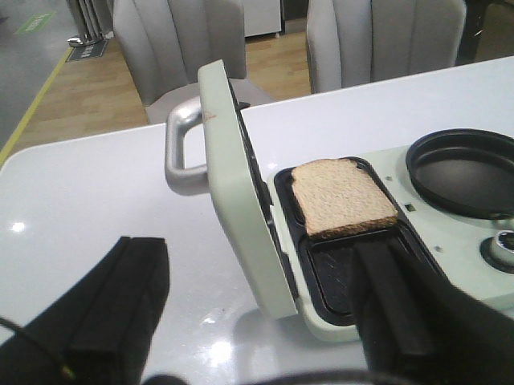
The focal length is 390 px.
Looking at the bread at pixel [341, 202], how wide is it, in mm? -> 100 millimetres
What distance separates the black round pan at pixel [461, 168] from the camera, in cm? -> 52.5 centimetres
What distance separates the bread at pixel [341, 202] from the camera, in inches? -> 18.7 inches
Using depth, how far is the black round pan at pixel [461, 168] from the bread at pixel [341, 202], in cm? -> 18.0 centimetres
